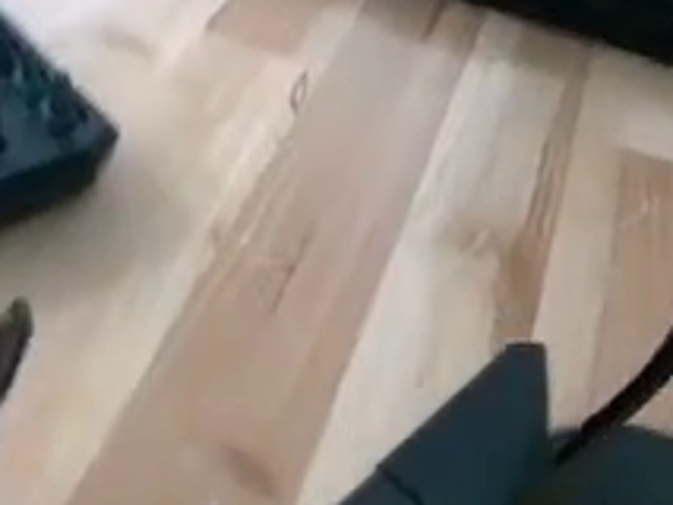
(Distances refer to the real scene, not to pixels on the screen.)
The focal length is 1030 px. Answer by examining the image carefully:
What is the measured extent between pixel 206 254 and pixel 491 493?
0.728 ft

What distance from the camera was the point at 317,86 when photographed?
13.74 inches

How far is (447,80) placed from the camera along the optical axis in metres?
0.36

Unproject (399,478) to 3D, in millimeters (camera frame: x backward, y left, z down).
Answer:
(-74, -5, 16)

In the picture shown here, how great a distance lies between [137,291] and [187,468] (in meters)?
0.05

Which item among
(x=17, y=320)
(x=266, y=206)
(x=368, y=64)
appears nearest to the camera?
(x=17, y=320)

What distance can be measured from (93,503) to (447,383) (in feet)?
0.29

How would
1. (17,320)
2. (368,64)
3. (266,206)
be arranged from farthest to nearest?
(368,64), (266,206), (17,320)

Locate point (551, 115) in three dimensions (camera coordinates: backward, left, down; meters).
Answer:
(-0.359, -0.077, -0.049)

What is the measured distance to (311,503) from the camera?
236 millimetres

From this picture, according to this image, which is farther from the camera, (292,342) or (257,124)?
(257,124)

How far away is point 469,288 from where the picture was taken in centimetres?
29.0

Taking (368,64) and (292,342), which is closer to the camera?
(292,342)

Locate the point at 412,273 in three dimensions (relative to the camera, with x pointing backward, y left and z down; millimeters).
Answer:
(-292, -22, 6)

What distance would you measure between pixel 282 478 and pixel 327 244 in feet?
0.25

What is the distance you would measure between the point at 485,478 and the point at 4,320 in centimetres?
20.9

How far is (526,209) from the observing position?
0.32m

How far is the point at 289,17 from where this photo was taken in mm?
377

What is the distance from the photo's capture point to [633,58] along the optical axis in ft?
1.30

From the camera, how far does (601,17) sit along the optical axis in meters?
0.39

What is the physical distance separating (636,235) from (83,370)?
169 millimetres

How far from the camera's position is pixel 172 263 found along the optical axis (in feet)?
0.93
